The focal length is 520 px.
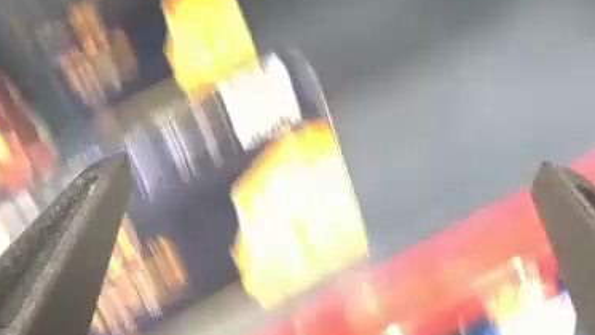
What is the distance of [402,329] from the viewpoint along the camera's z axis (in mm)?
273

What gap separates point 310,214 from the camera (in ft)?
0.868

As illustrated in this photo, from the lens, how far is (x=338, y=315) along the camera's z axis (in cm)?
26.5

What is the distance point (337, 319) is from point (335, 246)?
0.038 m

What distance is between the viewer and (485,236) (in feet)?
0.891

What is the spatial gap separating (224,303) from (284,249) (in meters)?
0.044

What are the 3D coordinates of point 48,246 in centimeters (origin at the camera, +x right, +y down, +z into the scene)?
(-4.3, 1.4, 8.8)

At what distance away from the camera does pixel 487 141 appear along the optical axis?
0.308m

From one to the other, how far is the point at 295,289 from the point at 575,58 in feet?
0.768

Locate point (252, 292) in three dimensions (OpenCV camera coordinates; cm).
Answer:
(-2.4, 6.6, 27.2)

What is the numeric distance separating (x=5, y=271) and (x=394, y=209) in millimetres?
234

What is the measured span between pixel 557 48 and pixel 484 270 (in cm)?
17.1

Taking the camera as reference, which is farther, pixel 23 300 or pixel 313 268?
pixel 313 268

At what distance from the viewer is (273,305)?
26.9cm

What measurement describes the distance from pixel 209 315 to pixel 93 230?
184 mm

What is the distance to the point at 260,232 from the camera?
0.255m

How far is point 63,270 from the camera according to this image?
0.084 meters

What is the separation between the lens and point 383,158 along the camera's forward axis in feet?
1.048

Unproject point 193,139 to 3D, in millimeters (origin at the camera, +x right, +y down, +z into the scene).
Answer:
(-45, -12, 229)

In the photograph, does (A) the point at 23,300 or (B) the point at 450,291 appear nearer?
(A) the point at 23,300
